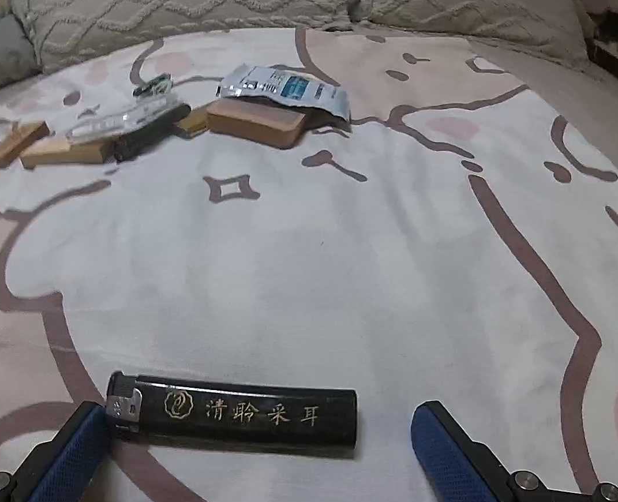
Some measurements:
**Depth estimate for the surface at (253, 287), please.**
13.2 cm

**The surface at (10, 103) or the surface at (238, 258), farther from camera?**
the surface at (10, 103)

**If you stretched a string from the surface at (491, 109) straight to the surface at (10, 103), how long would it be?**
56.7 cm

